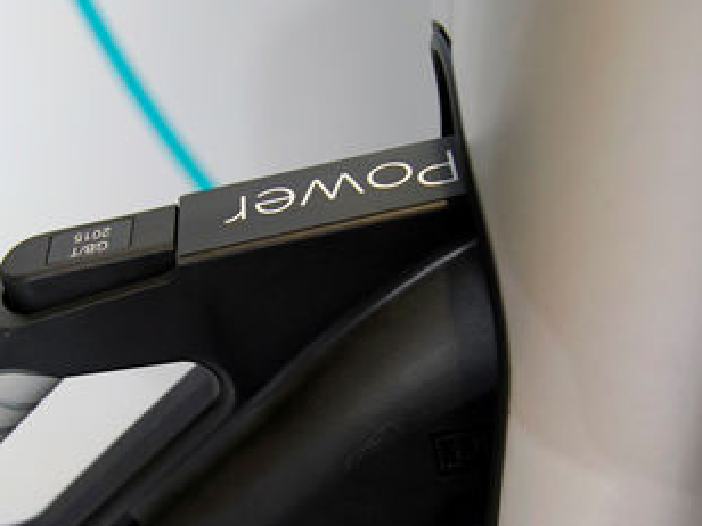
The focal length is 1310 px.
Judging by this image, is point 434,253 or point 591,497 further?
point 434,253

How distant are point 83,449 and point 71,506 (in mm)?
186

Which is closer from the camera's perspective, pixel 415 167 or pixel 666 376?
pixel 666 376

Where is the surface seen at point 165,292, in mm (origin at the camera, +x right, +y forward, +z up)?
(-41, 290, -7)

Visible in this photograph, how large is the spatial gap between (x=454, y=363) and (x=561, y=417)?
0.04 metres

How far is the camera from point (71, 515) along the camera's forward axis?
1.17 feet

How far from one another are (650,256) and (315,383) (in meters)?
0.10

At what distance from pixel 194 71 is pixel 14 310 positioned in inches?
8.4

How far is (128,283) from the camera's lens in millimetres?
293

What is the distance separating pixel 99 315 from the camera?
29cm

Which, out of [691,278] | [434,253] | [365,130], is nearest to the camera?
[691,278]

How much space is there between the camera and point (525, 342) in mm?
229

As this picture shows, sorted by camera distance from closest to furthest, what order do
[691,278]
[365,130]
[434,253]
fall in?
[691,278] → [434,253] → [365,130]

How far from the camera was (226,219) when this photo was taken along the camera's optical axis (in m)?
0.29

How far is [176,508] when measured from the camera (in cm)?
31

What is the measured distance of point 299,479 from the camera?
0.28 m

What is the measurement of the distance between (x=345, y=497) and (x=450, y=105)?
0.31 feet

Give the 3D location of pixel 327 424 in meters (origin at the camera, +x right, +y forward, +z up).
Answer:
(-0.01, 0.28, -0.03)

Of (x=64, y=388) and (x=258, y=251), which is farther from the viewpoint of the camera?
(x=64, y=388)

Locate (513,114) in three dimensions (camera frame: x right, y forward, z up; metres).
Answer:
(0.03, 0.22, 0.03)

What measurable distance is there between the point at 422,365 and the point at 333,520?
5 cm

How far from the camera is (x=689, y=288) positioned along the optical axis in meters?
0.20

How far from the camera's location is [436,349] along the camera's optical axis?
26 centimetres
